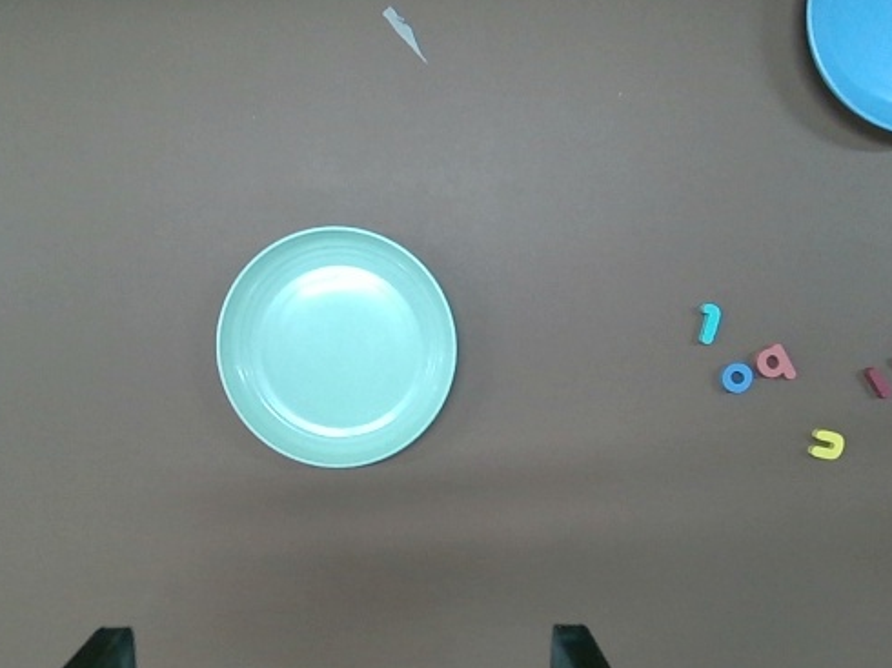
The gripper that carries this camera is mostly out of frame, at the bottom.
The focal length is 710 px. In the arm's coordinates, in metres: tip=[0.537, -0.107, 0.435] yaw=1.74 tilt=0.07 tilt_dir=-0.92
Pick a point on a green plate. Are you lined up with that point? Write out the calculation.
Green plate: pixel (334, 348)
Going straight down, the gripper lands at: (410, 385)
Offset right in the image: about -0.063 m
Offset up in the image: about 0.032 m
Image right, in the arm's axes = (cos(yaw), sin(yaw)) = (cos(1.74), sin(1.74)) = (-0.168, 0.986)
Image up, in the arm's axes = (-sin(yaw), cos(yaw)) = (-0.986, -0.168)
Move = offset right * image right + offset up * image up = -0.063 * (-0.168, 0.986) + 0.032 * (-0.986, -0.168) = (-0.021, -0.067) m
Target = tip + move = (0.537, -0.107) + (-0.021, -0.067) = (0.516, -0.174) m
Distance to move = sqrt((-0.021)^2 + (-0.067)^2) = 0.070 m
Lined up (within 0.02 m)? 0.070 >= 0.02, so no
